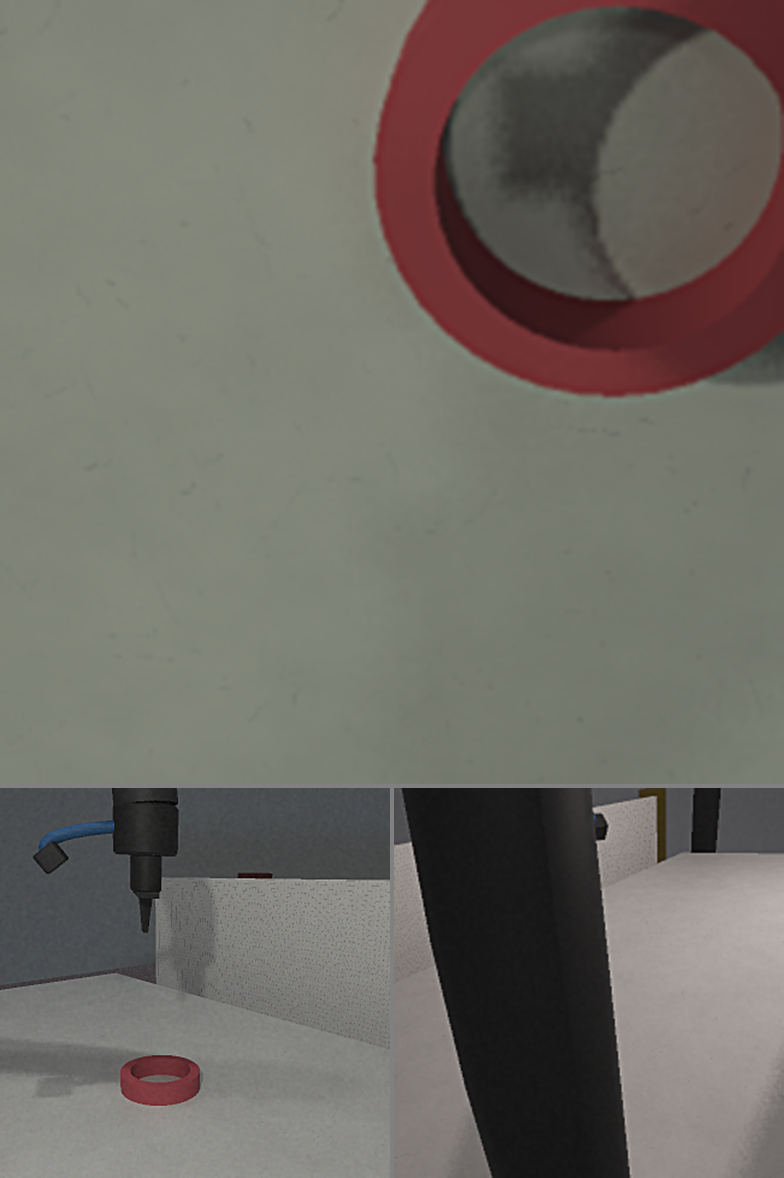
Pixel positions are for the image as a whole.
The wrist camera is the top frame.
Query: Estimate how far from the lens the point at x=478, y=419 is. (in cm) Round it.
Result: 33 centimeters
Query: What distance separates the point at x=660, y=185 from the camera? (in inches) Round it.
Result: 11 inches
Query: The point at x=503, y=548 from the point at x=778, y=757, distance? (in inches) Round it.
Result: 5 inches
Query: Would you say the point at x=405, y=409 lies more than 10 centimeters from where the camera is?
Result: yep
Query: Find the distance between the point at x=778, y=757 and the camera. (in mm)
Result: 384 millimeters
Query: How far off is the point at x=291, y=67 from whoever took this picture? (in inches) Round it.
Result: 11 inches
